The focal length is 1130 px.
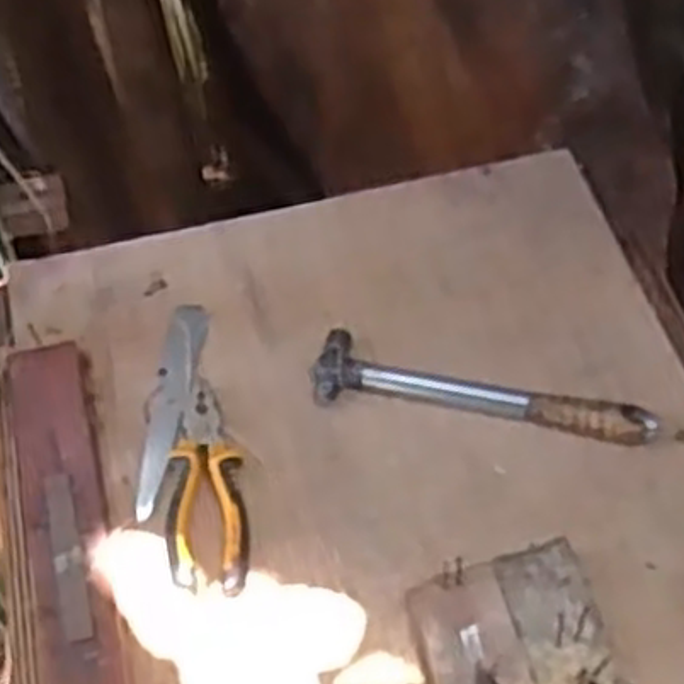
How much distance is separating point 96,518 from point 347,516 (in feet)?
0.533

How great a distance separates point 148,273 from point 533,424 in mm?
315

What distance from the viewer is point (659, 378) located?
778mm

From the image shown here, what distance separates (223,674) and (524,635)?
0.182m

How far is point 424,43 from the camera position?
3.309 ft

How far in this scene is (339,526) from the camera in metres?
0.735

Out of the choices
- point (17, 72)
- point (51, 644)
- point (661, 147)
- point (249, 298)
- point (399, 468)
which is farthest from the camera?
point (17, 72)

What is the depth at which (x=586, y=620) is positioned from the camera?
0.655m

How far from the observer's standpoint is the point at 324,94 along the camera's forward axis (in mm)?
1079

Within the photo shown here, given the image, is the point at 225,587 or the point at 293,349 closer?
the point at 225,587

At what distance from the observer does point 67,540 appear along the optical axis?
71.3 cm

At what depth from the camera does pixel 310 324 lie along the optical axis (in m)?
0.835

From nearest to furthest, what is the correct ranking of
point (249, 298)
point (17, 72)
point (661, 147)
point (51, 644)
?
point (51, 644) < point (249, 298) < point (661, 147) < point (17, 72)

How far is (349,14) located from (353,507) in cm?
48.0

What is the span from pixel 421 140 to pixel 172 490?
48.2 centimetres

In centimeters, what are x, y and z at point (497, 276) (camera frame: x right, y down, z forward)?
(11.6, -4.9, 84.7)

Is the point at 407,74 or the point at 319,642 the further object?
the point at 407,74

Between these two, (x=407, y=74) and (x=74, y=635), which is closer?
(x=74, y=635)

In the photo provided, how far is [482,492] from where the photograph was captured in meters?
0.750

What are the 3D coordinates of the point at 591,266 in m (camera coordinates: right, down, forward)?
(0.187, -0.057, 0.849)

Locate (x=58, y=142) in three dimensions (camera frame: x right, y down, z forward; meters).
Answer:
(-0.321, -0.226, 1.294)

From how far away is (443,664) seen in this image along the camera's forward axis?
651 mm

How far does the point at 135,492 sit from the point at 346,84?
0.479m
